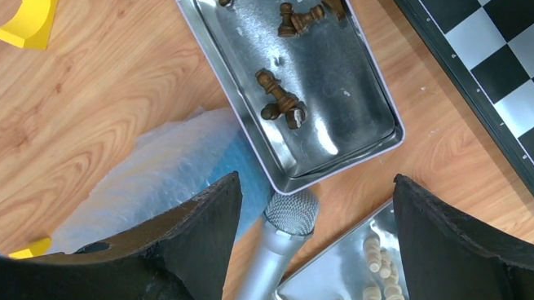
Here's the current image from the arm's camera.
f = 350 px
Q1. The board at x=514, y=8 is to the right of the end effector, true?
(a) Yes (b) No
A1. a

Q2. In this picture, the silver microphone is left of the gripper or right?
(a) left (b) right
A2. a

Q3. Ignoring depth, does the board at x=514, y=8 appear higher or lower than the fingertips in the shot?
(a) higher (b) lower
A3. a

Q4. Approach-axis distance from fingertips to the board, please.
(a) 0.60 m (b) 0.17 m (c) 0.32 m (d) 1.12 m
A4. b

